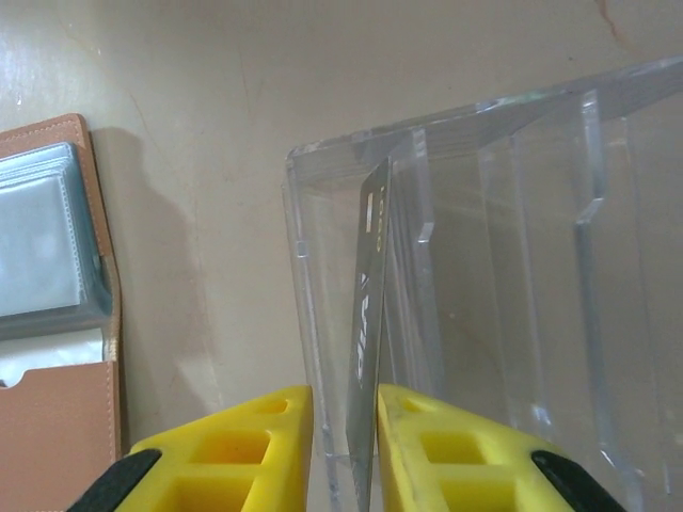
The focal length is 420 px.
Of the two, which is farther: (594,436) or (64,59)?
(64,59)

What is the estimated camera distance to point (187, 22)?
0.520 feet

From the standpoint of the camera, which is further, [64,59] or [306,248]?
[64,59]

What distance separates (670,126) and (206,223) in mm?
156

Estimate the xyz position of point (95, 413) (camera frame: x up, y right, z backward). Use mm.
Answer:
(-64, -99, -169)

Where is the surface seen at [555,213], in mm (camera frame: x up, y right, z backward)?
(13, 68, -131)

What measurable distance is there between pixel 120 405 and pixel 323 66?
15.8cm

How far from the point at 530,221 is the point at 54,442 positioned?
0.205 m

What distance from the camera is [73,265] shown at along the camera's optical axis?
16.0cm

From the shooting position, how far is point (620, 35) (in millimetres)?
125

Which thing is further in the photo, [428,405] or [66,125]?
[66,125]

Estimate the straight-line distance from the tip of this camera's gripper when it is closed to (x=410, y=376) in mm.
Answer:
45

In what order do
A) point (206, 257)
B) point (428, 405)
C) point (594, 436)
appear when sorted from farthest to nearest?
1. point (206, 257)
2. point (594, 436)
3. point (428, 405)

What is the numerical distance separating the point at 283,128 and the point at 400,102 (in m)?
0.043

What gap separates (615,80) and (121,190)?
0.590ft

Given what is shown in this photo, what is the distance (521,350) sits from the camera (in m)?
0.136

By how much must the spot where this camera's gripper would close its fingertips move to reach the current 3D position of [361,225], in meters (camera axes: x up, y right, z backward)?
(0.044, 0.006, -0.047)

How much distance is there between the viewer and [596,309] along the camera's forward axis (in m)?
0.131

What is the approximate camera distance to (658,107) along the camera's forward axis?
124mm

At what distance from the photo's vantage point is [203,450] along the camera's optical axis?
6.7cm

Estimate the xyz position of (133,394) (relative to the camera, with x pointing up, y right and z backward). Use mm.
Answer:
(-57, -85, -173)

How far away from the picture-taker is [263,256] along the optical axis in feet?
0.512

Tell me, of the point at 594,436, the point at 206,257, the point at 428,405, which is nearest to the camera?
the point at 428,405

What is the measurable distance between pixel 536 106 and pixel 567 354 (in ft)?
0.261

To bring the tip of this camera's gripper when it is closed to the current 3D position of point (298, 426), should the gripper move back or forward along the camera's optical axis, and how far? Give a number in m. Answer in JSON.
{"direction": "back", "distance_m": 0.022}

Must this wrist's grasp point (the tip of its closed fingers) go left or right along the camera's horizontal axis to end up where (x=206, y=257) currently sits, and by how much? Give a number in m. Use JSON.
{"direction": "left", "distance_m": 0.053}

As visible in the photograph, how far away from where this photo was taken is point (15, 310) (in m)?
0.168
